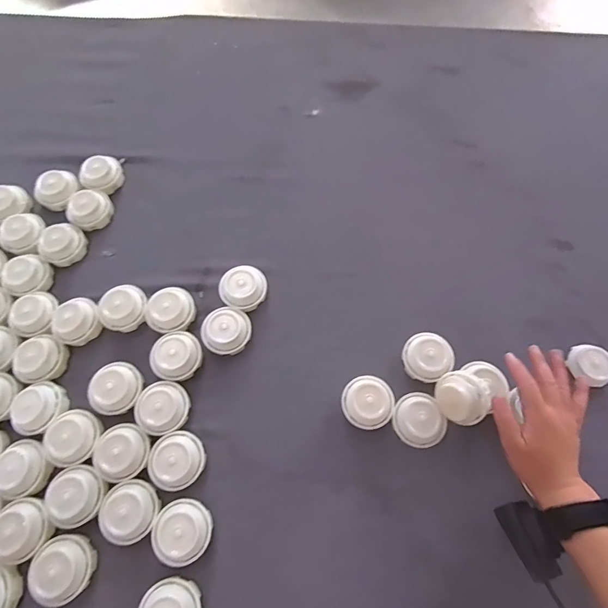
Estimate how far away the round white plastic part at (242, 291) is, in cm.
57.3
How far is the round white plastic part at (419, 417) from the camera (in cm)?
49.7
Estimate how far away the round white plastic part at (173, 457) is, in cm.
48.4
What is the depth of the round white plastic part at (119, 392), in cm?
52.7
